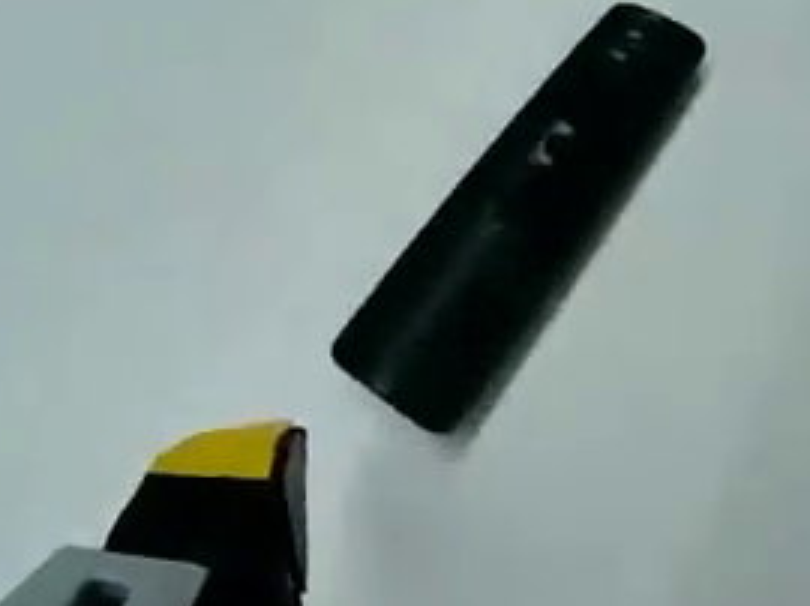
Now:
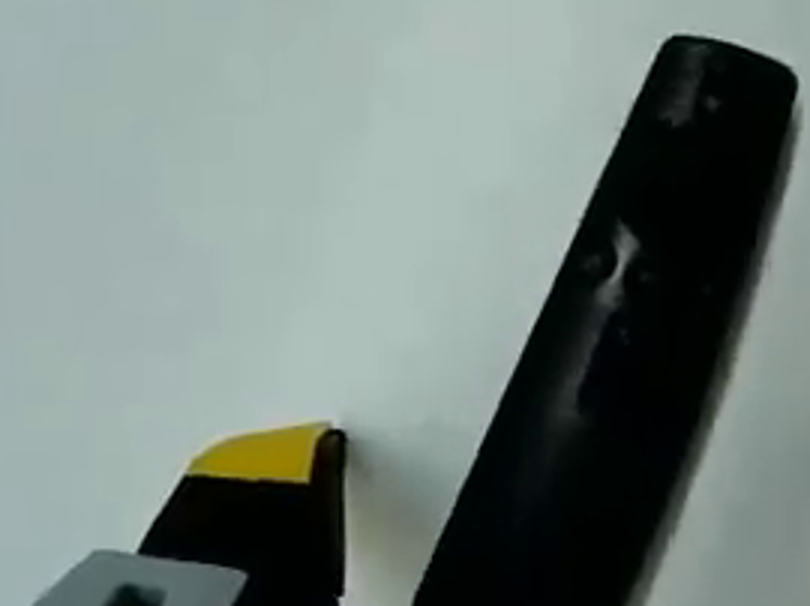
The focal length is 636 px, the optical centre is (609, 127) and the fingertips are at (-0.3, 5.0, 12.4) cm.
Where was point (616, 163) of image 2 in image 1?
[552, 82]
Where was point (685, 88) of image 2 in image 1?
[619, 36]
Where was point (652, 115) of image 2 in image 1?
[592, 50]
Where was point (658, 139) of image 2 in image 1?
[593, 65]
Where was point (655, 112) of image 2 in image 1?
[595, 48]
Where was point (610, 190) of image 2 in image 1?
[547, 91]
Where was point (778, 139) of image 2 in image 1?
[679, 85]
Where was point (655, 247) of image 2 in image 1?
[579, 132]
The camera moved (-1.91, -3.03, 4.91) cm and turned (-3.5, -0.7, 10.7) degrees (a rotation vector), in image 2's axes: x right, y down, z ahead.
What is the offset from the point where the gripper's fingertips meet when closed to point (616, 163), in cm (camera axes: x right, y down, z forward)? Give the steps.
Same point in image 1: (552, 82)
Lens distortion: small
Without the rotation = (552, 82) rotated by (3.5, 0.7, -10.7) degrees = (548, 54)
Parallax in y = 54 - 163 = -109 px
Pixels from centre = 54 - 127 = -73 px
Depth = (focal length * move down - pixels from centre * move ahead) / parallax = (636 * (-3.03) - (-73) * 4.91) / (-109) = (-1927.08 - (-358.43)) / (-109) = -1568.65 / (-109) = 14.4 cm
Right of the camera = (x - centre x) * depth / focal length = (616 - 609) * 14.4 / 636 = 0.2 cm
Down from the camera = (y - centre y) * depth / focal length = (163 - 127) * 14.4 / 636 = 0.8 cm
Offset = (right, down, depth) - fingertips = (0.2, 0.8, 14.4) - (-0.3, 5.0, 12.4) = (0.5, -4.2, 2.0) cm
Between the fingers? no
